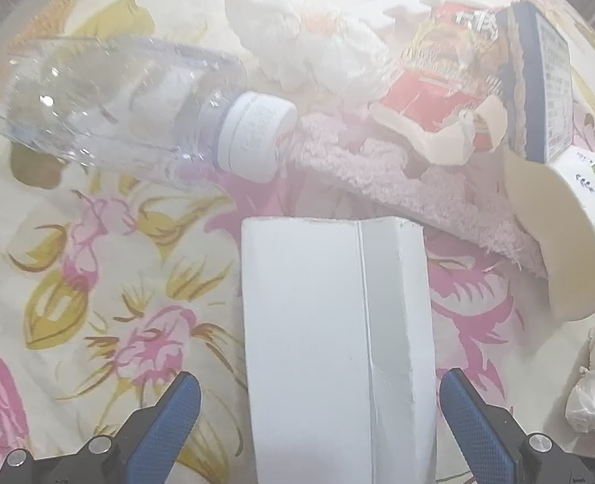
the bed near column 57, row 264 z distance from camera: 0.131 m
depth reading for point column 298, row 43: 0.116 m
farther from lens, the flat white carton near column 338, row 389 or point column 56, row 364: Point column 56, row 364
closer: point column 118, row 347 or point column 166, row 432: Point column 166, row 432
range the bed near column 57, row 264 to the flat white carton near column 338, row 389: 0.140 m
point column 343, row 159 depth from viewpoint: 0.120 m
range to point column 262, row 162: 0.110 m
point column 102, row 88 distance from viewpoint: 0.115 m
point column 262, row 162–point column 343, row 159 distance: 0.031 m
